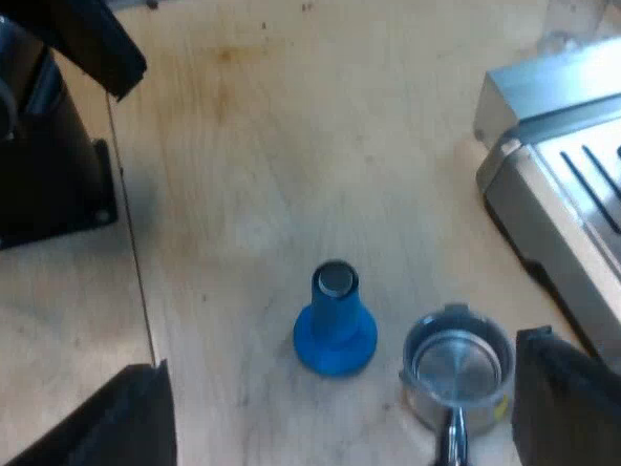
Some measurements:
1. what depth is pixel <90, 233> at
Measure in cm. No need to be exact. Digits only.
45
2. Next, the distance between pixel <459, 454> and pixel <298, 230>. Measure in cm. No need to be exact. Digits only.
18
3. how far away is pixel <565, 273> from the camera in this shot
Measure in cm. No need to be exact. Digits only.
37
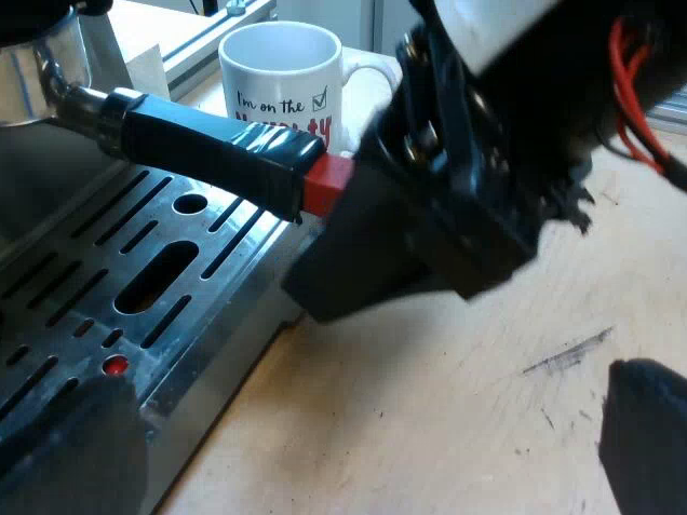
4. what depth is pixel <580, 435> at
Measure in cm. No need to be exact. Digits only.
33
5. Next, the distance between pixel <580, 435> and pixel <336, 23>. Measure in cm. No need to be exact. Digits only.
110
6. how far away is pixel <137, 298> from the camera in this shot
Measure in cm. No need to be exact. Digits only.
32
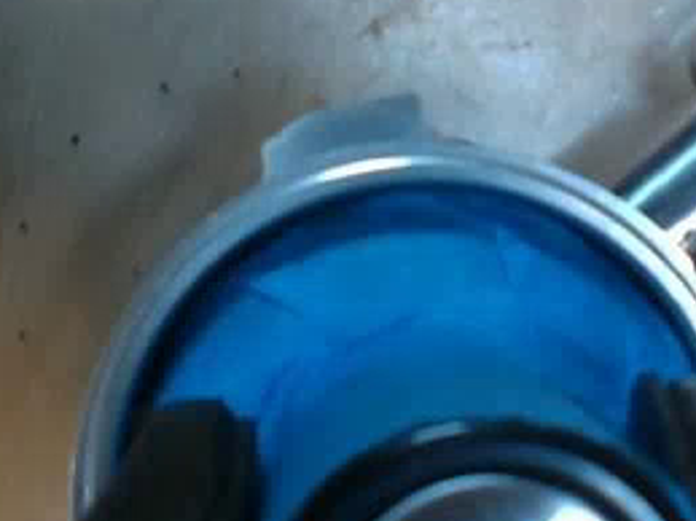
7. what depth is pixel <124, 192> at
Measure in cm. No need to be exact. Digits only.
16
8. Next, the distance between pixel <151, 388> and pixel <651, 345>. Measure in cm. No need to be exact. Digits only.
4
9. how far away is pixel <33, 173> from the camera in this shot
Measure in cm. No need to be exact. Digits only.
15
